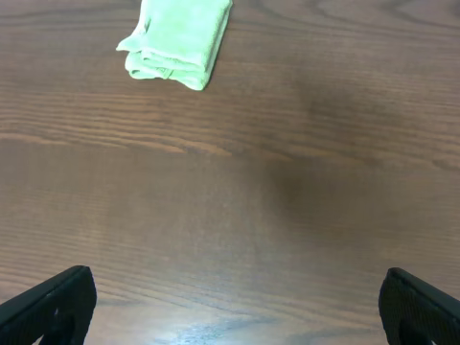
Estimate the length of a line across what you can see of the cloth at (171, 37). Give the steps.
Actual span ≈ 12.3 cm
Endpoints: (134, 30), (218, 46)
Apparent span = √((218 − 134)² + (46 − 30)²) = 86 px
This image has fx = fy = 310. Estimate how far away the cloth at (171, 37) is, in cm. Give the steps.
Depth = focal length × actual span ÷ apparent span = 310 × 12.3 ÷ 86 = 44.3 cm
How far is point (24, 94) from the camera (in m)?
0.45
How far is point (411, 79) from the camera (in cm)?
40.9
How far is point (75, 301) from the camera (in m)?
0.09
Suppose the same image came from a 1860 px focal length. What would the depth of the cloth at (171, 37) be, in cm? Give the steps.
Depth = focal length × actual span ÷ apparent span = 1860 × 12.3 ÷ 86 = 266.0 cm
